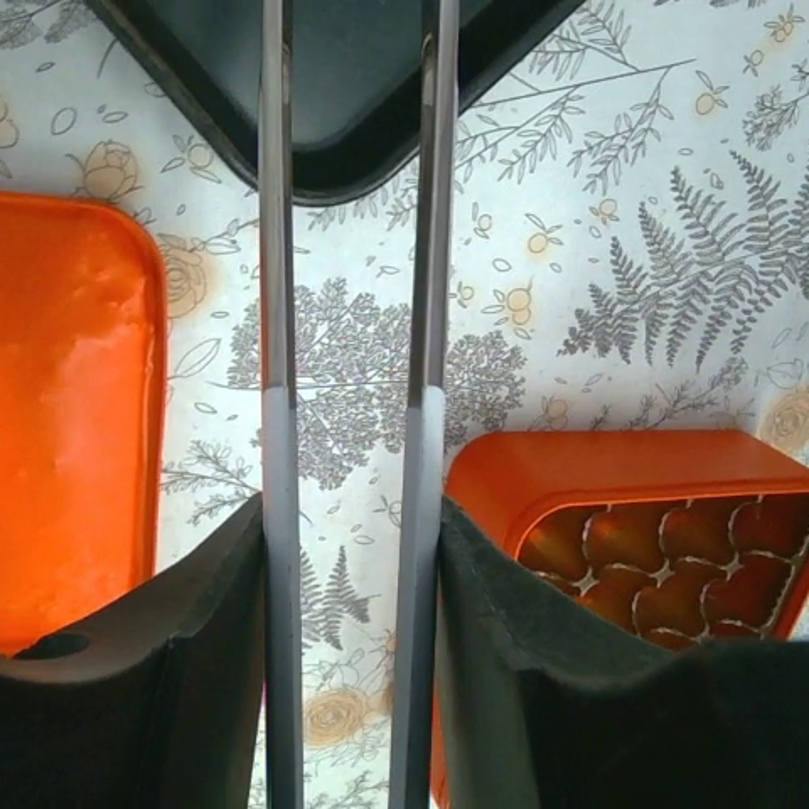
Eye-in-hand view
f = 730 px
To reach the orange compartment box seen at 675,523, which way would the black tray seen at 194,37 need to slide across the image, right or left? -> Right.
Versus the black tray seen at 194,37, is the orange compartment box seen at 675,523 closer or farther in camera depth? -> Farther.
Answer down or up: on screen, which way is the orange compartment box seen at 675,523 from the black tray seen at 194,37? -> Down.
